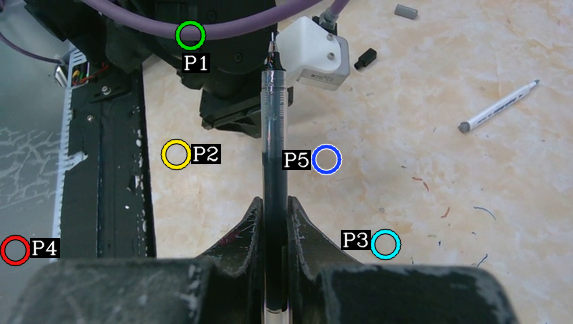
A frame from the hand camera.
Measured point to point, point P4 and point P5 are 41.3 centimeters apart.
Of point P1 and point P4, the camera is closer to point P1.
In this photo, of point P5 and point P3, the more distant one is point P5.
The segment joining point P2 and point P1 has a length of 28.2 centimeters.
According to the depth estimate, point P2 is 39.7 centimeters from the camera.
